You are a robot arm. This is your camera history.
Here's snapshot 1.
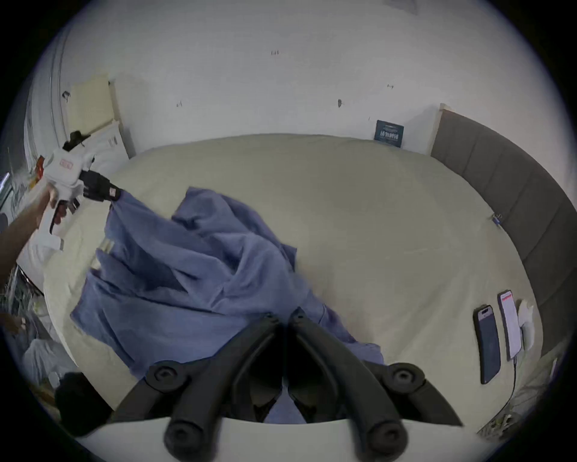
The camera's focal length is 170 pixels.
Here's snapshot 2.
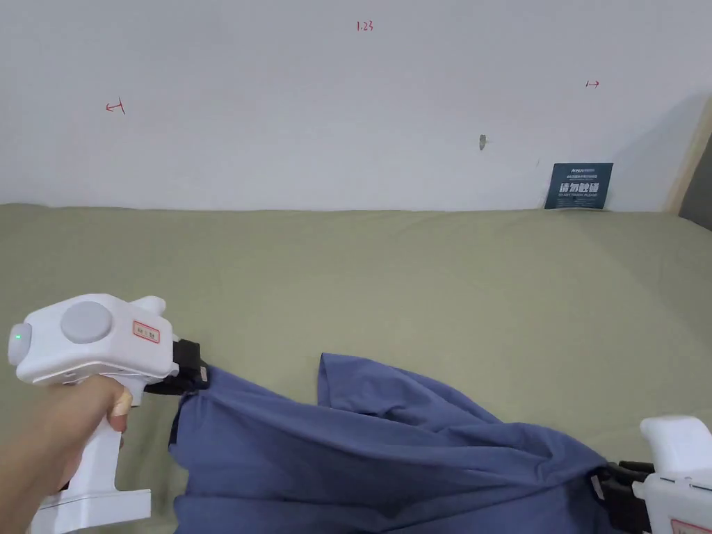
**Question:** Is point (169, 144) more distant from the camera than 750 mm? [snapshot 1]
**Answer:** yep

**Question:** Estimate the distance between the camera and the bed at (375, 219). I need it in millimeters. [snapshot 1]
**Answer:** Depth: 319 mm.

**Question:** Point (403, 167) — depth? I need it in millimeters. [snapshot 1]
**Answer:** Somewhere near 513 mm.

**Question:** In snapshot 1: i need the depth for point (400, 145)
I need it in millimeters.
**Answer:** Depth: 794 mm.

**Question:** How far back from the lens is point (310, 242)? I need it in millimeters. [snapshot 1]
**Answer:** 283 mm from the camera.

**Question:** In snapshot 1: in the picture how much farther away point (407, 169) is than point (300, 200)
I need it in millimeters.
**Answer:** Looks like 140 mm.

